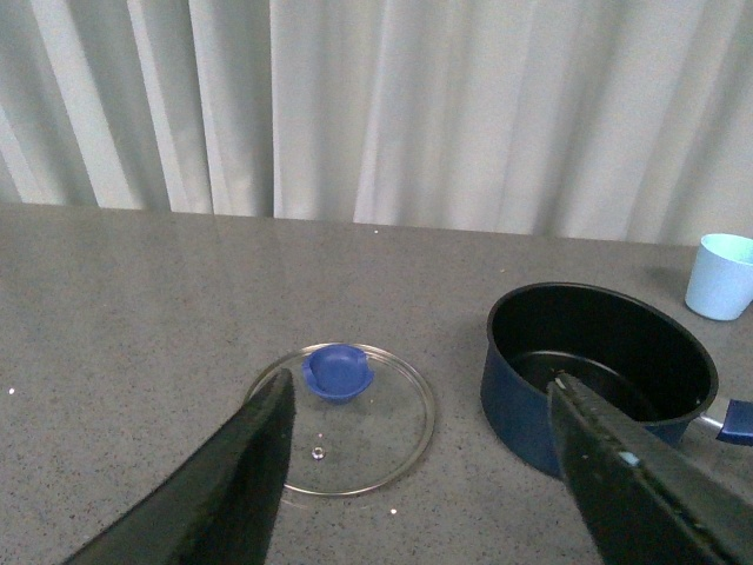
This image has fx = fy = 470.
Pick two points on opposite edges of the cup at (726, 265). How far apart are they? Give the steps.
True span: about 10.4 cm
Opposite edges: (714, 319), (733, 236)
Span in pixels = sqrt((733 - 714)^2 + (319 - 236)^2) = 85 px
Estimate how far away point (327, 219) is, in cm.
75.9
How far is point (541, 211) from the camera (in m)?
0.72
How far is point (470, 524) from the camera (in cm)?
32.6
